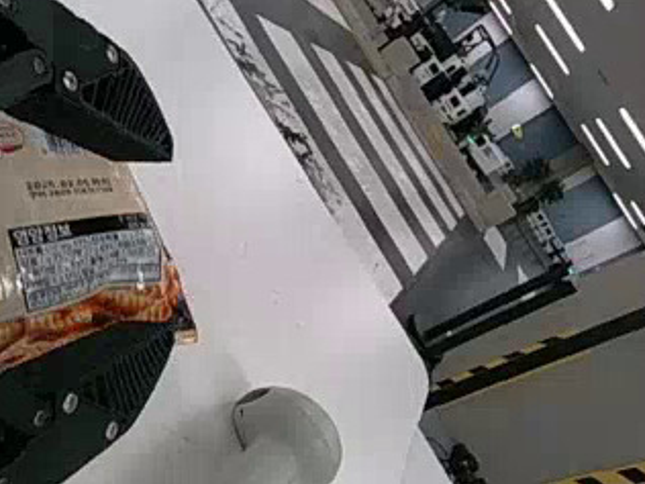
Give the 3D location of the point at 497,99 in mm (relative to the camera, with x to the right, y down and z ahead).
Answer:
(5530, -4537, 13961)

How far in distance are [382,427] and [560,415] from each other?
6.681ft

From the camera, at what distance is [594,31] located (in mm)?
6258

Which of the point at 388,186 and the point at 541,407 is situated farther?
the point at 388,186

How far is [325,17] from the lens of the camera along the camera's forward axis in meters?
5.320

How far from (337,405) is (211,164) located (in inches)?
10.44

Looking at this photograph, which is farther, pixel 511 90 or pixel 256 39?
pixel 511 90

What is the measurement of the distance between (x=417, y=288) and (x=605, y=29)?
5.167m

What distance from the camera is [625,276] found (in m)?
2.289

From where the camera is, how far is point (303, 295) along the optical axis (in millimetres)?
461

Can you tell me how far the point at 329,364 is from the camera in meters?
0.435

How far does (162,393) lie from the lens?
0.277 metres

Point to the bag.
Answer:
(78,242)

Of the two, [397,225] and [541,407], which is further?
[397,225]

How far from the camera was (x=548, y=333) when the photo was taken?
2216 mm

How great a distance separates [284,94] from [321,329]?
2673 mm

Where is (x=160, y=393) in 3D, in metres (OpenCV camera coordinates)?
(-0.101, 0.094, 0.276)

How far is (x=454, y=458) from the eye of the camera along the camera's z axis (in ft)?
7.026
